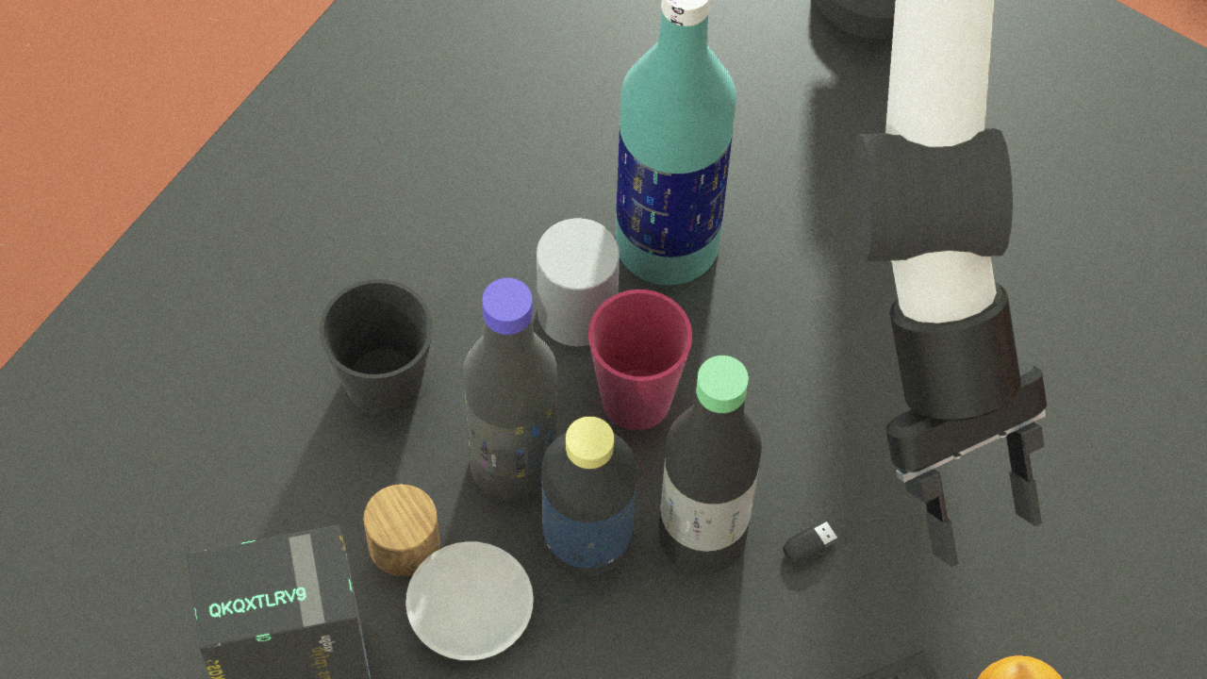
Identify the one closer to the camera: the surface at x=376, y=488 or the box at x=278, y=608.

Closer: the box at x=278, y=608

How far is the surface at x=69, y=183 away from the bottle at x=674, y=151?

roughly 111cm

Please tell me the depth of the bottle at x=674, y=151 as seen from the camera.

Close to 155cm.

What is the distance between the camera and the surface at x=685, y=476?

Its depth is about 148cm.

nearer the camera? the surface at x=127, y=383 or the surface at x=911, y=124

The surface at x=911, y=124 is closest.

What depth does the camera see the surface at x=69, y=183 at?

247cm or so.

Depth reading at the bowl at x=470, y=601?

158cm, roughly.

